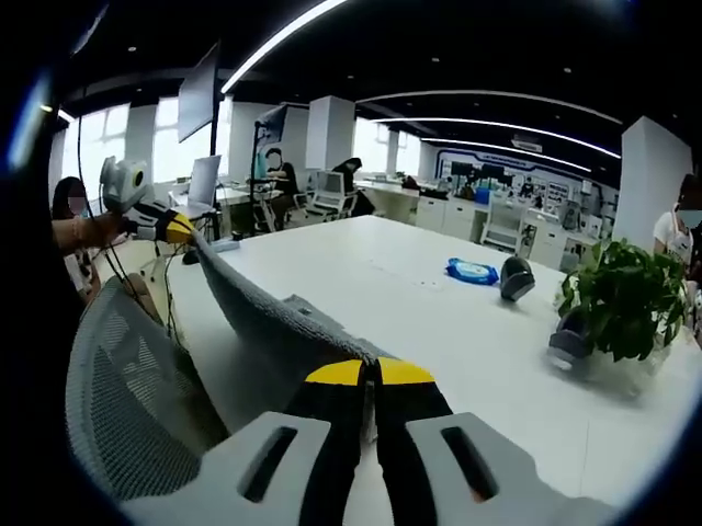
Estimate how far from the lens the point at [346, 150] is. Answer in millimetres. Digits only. 4543
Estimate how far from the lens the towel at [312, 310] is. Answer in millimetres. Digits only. 487
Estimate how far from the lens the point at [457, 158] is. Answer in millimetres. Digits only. 5862
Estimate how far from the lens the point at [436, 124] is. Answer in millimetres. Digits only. 5395
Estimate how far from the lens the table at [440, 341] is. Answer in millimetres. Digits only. 421
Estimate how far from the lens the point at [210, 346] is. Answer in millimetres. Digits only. 333
